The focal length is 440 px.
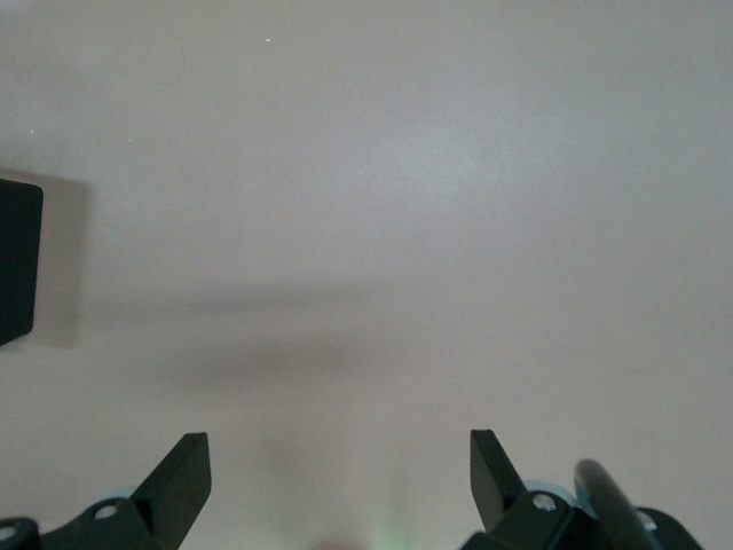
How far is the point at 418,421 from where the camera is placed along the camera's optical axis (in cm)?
68.4

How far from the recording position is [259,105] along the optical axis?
624mm

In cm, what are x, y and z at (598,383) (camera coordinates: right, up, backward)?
(34.9, -16.2, -67.0)

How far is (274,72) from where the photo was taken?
2.026ft

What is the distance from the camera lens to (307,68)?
61.6 cm

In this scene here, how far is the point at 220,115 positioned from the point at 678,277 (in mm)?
706

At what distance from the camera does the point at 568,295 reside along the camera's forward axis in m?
0.65

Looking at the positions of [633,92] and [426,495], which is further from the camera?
[426,495]

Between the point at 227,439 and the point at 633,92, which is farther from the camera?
the point at 227,439

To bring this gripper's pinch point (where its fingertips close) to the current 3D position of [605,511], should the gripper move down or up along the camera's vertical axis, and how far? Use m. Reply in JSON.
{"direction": "down", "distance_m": 0.022}

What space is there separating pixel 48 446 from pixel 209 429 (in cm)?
26.2

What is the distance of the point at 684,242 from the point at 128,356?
33.40 inches

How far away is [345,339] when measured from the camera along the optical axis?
2.195ft

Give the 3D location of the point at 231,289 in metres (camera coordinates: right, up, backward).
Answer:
(-0.205, -0.019, -0.662)

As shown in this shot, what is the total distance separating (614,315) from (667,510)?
334mm

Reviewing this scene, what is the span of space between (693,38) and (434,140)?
37.5cm

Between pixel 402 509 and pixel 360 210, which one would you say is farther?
pixel 402 509

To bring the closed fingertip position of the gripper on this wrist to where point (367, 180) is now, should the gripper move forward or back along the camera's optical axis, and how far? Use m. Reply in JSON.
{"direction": "forward", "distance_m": 0.472}

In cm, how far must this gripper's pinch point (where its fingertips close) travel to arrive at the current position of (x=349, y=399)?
53.4

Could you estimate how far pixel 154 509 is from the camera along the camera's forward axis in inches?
4.56

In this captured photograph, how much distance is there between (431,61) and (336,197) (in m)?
0.23

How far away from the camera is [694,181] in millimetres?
627

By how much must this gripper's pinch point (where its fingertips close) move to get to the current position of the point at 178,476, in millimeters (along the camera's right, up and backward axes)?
(-44, 3, 39)

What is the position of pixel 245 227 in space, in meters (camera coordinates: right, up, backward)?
(-0.181, 0.072, -0.648)

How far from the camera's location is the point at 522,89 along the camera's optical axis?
0.61m
